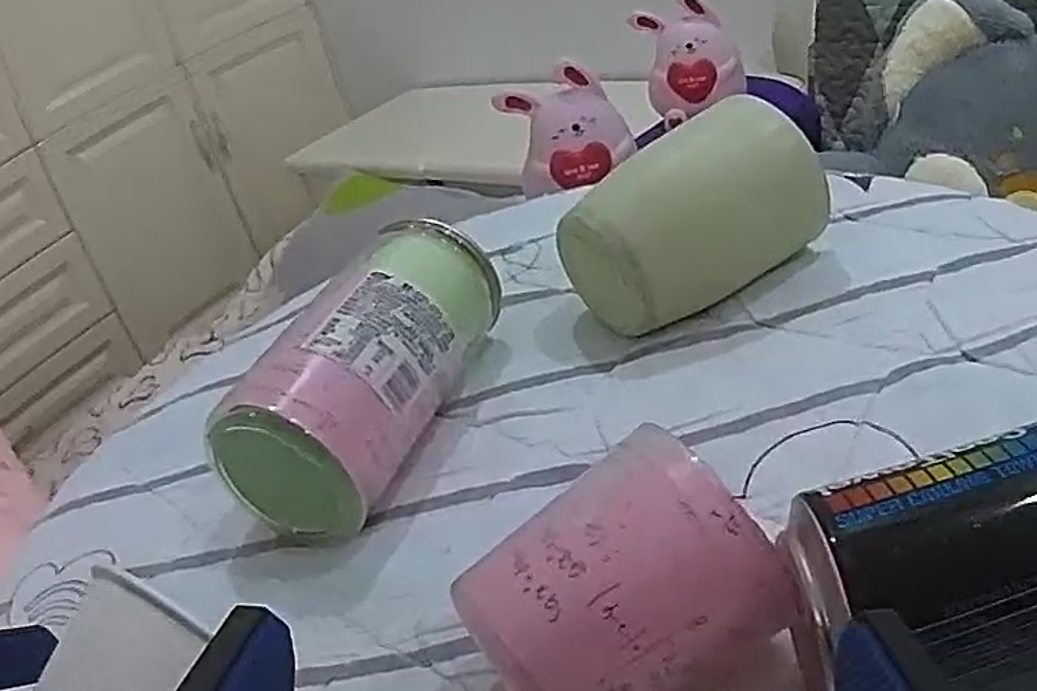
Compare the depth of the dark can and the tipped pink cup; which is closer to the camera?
Checking the dark can against the tipped pink cup, the one with less depth is the dark can.
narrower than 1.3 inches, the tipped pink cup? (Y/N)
N.
